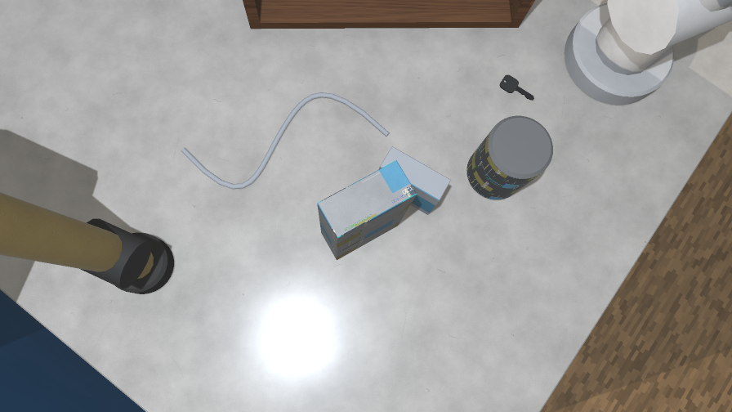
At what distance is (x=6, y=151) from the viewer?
69.1cm

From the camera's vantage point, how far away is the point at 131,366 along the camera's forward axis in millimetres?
644

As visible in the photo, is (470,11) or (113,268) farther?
(470,11)

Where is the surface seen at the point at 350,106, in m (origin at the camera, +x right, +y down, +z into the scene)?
(-0.020, -0.130, 0.723)

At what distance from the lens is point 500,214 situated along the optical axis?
0.708 metres

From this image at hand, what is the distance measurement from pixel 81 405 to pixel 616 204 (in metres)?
0.715

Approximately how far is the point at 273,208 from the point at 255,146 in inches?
3.32

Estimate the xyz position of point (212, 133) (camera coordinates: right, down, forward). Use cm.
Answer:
(-19.7, -9.3, 71.1)

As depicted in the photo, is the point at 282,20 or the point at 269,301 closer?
the point at 269,301

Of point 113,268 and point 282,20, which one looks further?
point 282,20

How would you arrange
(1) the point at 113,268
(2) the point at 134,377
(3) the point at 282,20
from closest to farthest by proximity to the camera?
(1) the point at 113,268 → (2) the point at 134,377 → (3) the point at 282,20

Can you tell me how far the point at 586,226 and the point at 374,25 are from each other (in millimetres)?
386

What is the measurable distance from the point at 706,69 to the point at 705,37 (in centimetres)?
5.1

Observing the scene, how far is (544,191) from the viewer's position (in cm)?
71.8

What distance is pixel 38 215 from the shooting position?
1.304 feet

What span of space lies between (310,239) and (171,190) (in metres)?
0.185

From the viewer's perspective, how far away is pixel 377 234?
65.9cm

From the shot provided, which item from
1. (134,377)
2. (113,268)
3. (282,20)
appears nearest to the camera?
(113,268)

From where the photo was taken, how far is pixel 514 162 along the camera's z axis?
0.608 metres

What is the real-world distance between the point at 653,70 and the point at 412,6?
0.329 metres

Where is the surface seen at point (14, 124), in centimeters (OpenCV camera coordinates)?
(-44.5, -10.3, 69.9)

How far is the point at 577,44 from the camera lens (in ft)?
2.390

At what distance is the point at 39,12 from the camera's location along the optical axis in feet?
2.409
